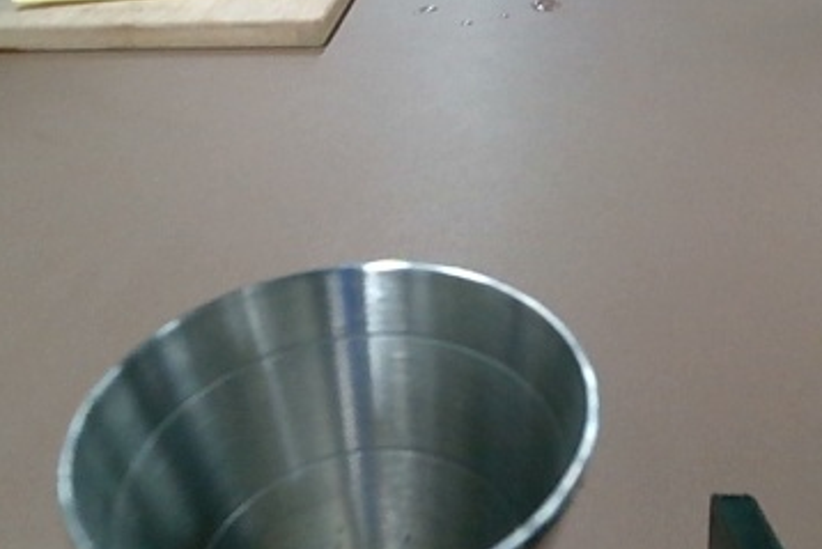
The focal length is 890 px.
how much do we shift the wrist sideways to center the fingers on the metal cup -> 16 millimeters left.
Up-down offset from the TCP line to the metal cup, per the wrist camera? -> 23 millimeters up.
